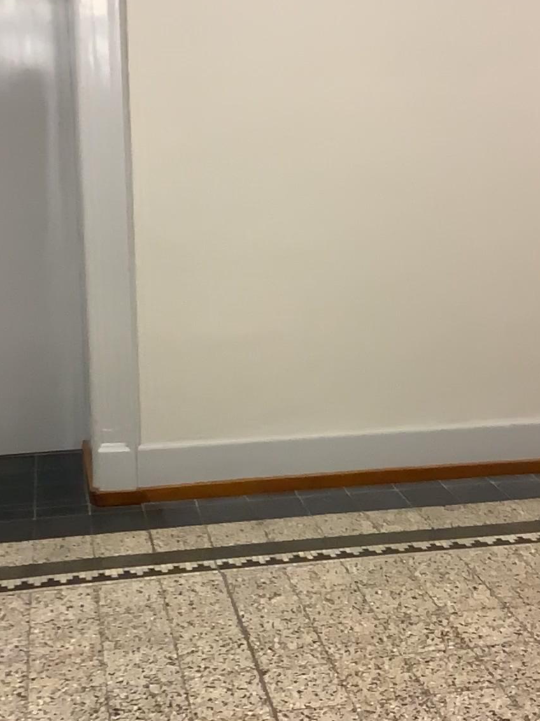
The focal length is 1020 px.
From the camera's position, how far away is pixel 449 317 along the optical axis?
4112mm

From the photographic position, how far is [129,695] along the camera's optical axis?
8.66 ft

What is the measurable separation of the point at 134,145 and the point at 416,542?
1.74 m

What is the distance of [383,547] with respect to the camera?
139 inches

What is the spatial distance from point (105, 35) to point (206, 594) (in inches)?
77.1

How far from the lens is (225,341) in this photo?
12.9ft

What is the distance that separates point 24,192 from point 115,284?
2.66ft

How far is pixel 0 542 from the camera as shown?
3.54 metres

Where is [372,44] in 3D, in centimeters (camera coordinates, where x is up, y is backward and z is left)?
(119, -378, -39)

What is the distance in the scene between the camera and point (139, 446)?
154 inches

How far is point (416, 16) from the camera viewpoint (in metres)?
3.79

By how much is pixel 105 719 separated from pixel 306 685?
52 centimetres

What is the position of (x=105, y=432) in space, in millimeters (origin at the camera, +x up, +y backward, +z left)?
(-273, -3891, 628)

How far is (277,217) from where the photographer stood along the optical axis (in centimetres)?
386

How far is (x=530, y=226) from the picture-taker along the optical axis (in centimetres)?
410

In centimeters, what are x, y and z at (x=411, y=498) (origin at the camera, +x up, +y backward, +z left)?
(-53, -395, -55)

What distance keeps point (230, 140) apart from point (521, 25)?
4.01 feet
